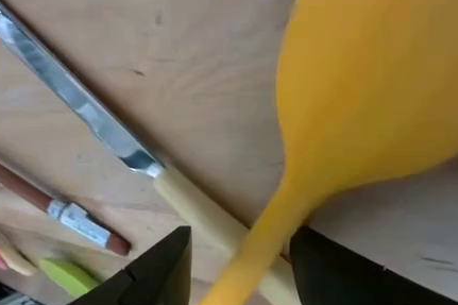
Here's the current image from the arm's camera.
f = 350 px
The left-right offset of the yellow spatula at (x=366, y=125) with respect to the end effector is 0.8 inches right.
